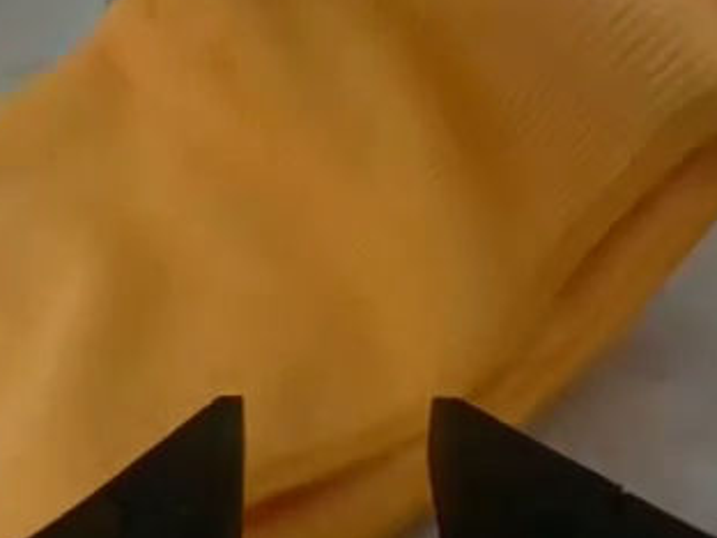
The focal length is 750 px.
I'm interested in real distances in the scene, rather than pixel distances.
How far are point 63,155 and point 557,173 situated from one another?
0.123 meters

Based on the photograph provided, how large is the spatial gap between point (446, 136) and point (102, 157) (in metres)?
0.092

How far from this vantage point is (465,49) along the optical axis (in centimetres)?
13.0

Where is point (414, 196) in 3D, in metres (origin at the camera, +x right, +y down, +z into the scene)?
(0.010, -0.013, 0.138)

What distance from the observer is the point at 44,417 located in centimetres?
13.5

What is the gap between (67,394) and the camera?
0.450 feet

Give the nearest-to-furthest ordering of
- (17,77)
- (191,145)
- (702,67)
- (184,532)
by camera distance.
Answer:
(184,532) < (702,67) < (191,145) < (17,77)

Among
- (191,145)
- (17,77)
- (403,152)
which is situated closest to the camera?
(403,152)

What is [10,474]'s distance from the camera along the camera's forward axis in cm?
12.9

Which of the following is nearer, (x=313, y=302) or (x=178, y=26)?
(x=313, y=302)

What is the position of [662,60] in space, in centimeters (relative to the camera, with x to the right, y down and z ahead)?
(4.2, -2.9, 10.9)

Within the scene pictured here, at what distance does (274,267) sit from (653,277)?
0.230 ft

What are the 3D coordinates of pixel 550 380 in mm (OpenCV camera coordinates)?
(33, 20, 134)

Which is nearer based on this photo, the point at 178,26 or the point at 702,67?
the point at 702,67

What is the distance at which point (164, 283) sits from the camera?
154 mm

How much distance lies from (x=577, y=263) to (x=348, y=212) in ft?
0.151

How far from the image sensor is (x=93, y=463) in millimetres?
130

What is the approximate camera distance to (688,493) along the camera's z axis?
13.0 centimetres

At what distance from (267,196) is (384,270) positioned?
0.115 ft

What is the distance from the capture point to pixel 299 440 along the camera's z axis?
0.421ft

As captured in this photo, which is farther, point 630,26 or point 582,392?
point 582,392

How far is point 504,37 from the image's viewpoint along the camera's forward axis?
0.125 meters

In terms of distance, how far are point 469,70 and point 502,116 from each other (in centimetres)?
1.0
